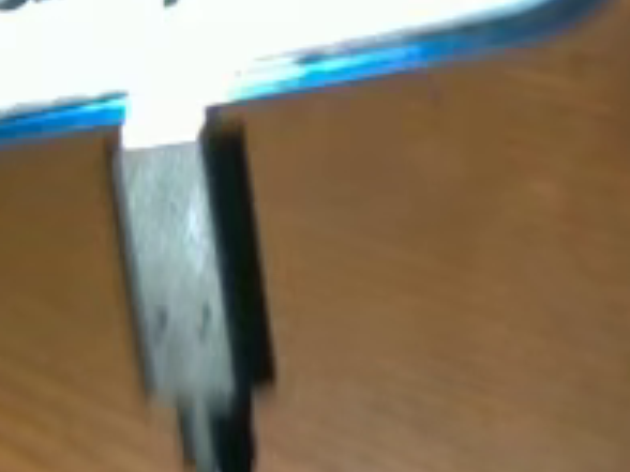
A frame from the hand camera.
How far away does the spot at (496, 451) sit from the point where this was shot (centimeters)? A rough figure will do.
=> 25 centimeters
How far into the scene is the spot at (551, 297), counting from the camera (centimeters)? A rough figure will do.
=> 26 centimeters
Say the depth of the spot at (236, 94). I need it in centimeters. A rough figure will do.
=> 8 centimeters
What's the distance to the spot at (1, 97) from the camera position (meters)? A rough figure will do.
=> 0.08 meters
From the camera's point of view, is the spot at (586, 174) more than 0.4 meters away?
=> No
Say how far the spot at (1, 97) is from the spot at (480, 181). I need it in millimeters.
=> 206 millimeters
